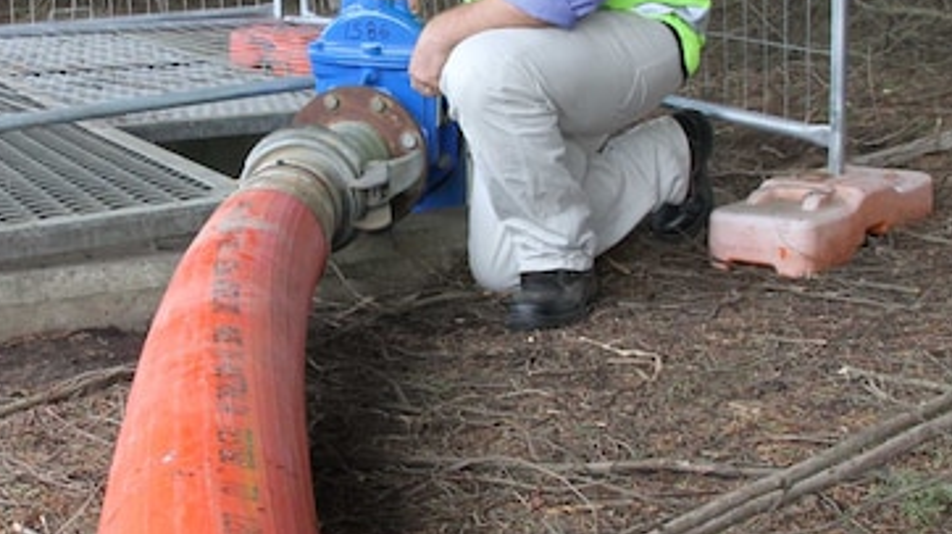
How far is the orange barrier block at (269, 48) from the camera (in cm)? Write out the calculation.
Opposite edges: (227, 45), (309, 50)
Actual size ≈ 24.7 cm
Apparent size = √((309 - 227)² + (50 - 45)²) = 82 px
Focal length ≈ 1530 px
Depth = focal length · actual size / apparent size = 1530 · 24.7 / 82 = 460.9 cm
